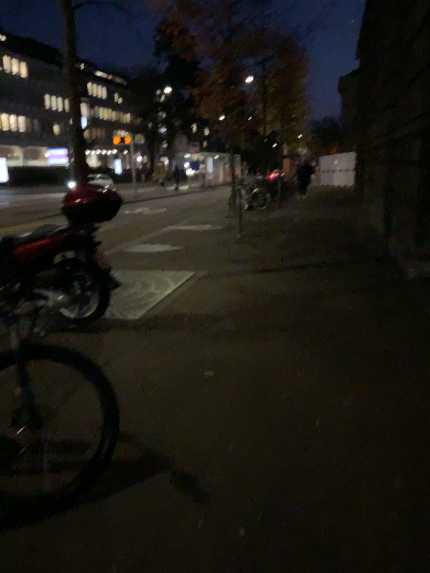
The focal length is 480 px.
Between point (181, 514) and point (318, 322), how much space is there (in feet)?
8.25

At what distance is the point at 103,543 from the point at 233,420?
98 centimetres

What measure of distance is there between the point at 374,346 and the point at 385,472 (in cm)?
152

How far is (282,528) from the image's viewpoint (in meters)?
1.81

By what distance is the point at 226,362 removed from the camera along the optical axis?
3.35m

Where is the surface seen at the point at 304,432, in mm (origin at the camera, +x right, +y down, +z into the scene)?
(460, 771, 2438)

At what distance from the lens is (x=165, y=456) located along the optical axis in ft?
7.44

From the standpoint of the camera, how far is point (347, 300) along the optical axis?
4.75m

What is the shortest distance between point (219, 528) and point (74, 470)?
678 millimetres

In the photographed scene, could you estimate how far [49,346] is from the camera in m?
2.26

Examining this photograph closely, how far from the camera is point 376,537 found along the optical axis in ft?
5.77

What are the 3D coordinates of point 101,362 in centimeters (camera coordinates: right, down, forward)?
(-82, 59, 346)

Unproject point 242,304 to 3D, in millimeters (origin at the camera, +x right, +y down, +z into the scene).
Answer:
(274, 239, 4734)

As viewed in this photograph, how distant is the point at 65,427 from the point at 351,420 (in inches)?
59.5

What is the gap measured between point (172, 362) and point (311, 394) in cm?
103

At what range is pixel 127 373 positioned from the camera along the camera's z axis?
10.6ft

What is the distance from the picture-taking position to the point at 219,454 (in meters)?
2.28

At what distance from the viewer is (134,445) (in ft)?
7.74
